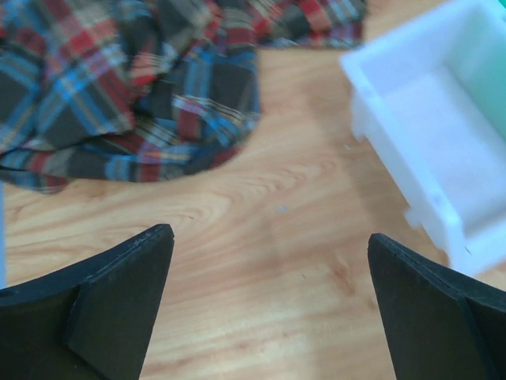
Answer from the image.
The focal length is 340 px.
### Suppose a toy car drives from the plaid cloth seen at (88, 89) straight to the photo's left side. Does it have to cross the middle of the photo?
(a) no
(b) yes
a

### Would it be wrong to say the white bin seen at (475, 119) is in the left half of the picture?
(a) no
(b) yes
b

